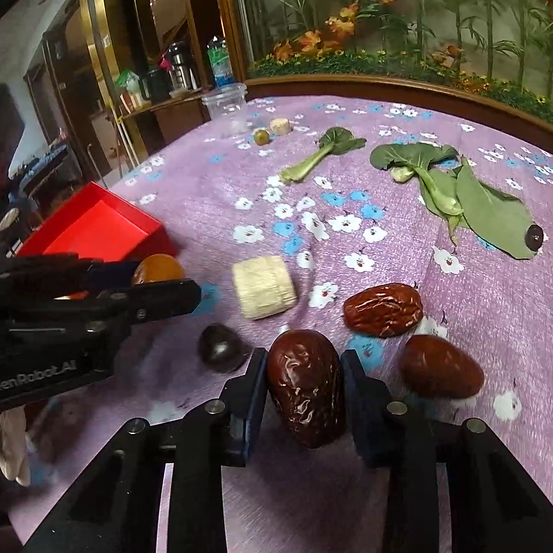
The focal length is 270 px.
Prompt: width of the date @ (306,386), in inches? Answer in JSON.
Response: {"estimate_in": 1.2}

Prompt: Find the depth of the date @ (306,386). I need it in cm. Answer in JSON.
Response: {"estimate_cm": 9.8}

